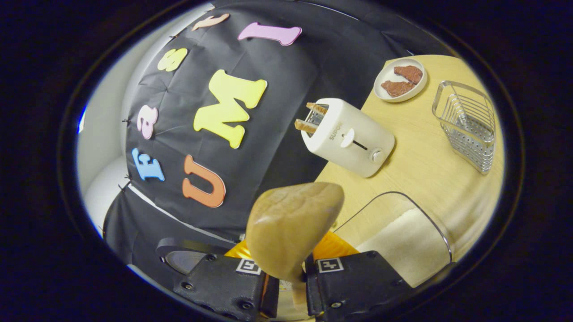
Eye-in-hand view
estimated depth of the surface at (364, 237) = 21.6cm
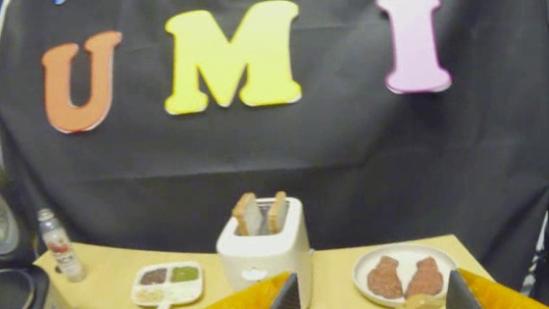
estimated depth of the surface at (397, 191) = 74.4cm
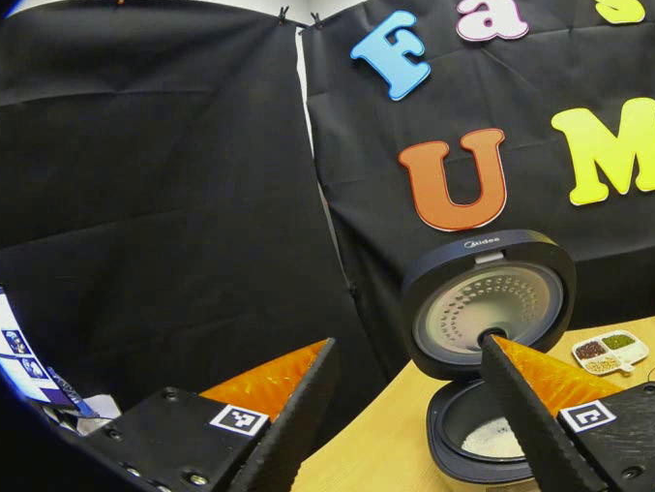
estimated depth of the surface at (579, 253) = 56.5cm
